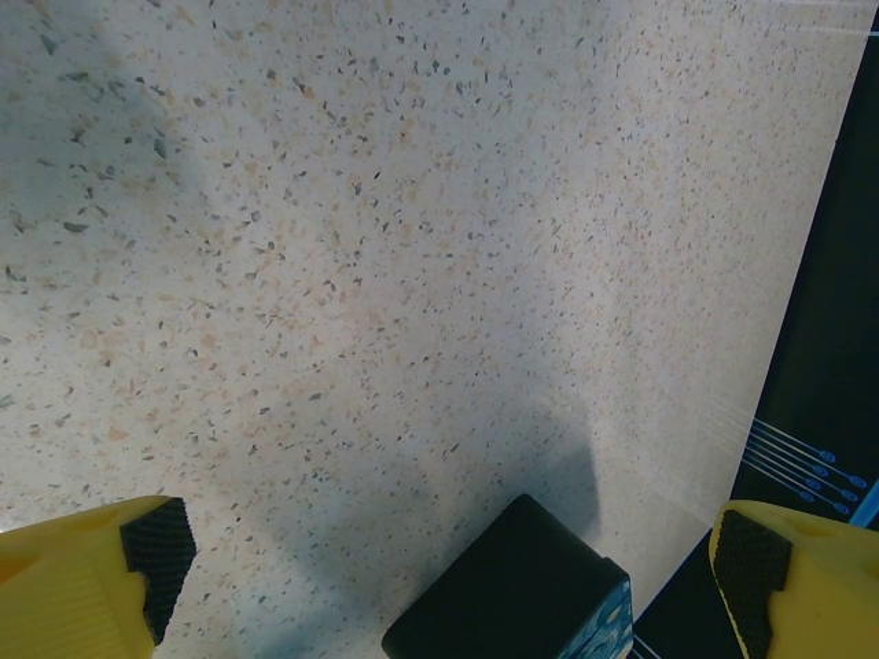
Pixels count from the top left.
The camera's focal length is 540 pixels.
With 20 cm more along my pointing direction, would I still be short of the box at <507, 592>?
Nope.
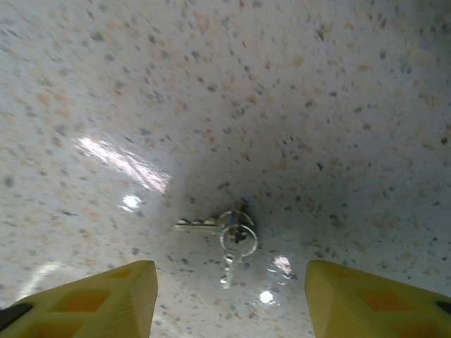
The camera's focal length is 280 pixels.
With 3.8 cm more along my pointing direction, would I still be short of the key at <204, 224>?
Nope.
